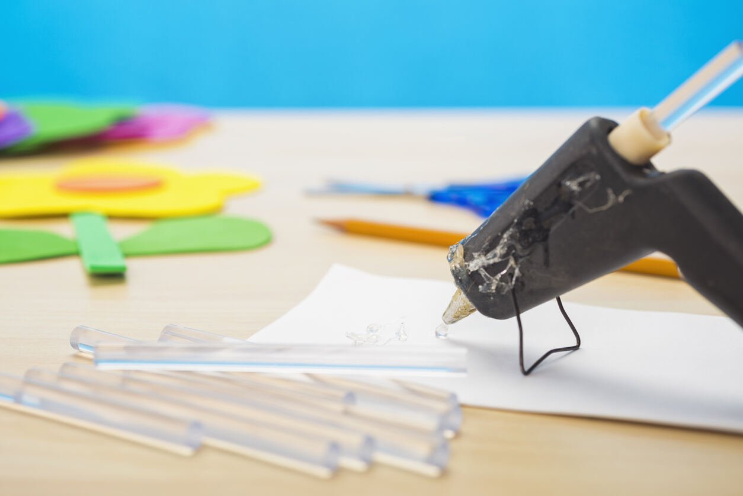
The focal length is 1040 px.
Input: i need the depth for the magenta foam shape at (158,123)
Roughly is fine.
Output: about 77 centimetres
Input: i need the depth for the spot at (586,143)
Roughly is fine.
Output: about 35 centimetres
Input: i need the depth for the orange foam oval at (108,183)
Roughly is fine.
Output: about 57 centimetres
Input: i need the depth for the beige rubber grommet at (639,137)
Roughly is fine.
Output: about 35 centimetres
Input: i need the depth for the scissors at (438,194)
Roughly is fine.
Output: about 56 centimetres
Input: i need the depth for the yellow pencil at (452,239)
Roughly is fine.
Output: about 49 centimetres
